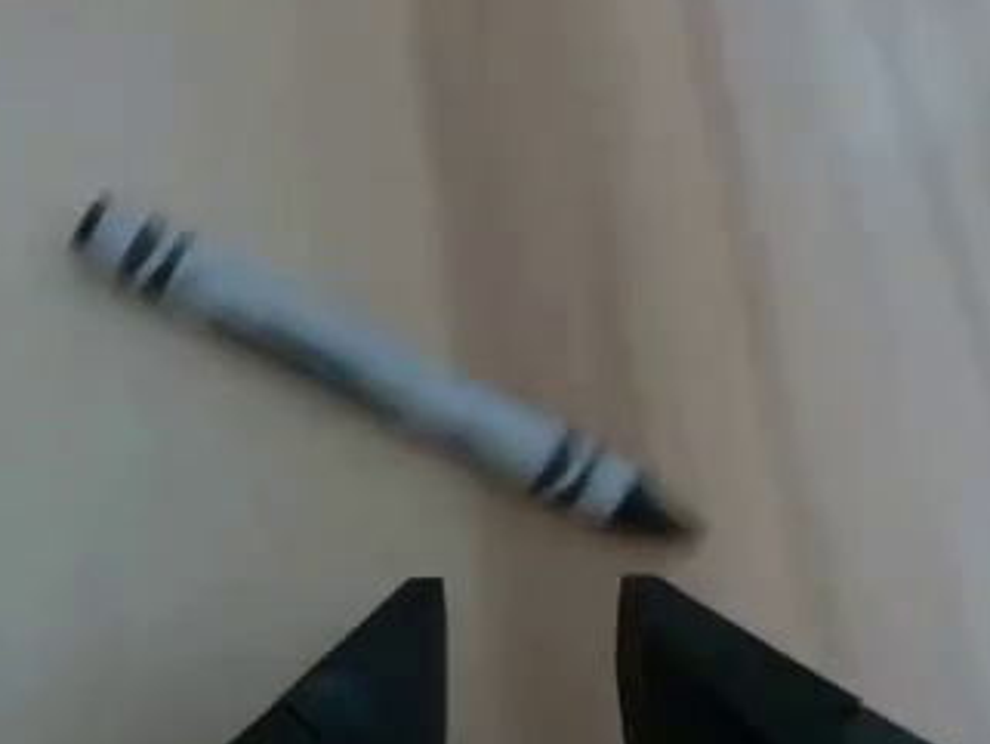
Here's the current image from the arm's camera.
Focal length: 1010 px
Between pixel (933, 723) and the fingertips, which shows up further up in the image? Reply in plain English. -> In the image, the fingertips appear further up.
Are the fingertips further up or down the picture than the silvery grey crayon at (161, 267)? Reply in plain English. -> In the picture, the fingertips appear further down.
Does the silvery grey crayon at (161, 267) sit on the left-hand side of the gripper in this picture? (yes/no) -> Yes
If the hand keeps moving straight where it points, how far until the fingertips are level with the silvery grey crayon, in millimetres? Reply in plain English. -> Ignoring sideways offset, the silvery grey crayon is ahead of the fingertips along the gripper's pointing direction by 34 mm.
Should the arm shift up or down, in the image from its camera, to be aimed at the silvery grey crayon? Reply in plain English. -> Pointing the TCP at the silvery grey crayon means moving it in the image up.
